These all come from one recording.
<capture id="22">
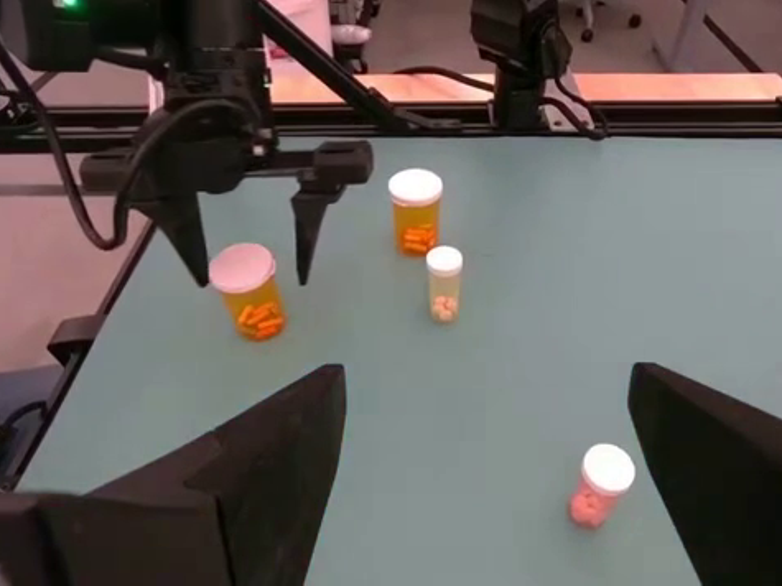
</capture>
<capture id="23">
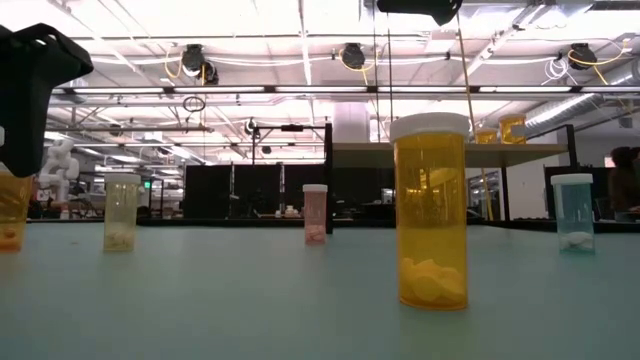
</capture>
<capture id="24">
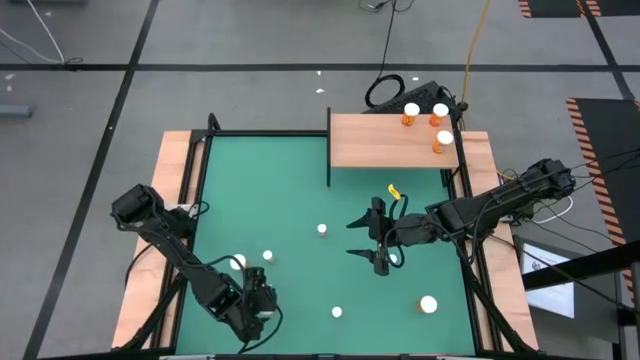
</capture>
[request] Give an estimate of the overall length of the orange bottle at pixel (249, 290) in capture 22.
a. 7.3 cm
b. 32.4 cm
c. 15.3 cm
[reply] a. 7.3 cm
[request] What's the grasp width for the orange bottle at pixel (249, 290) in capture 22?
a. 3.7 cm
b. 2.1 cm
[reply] a. 3.7 cm
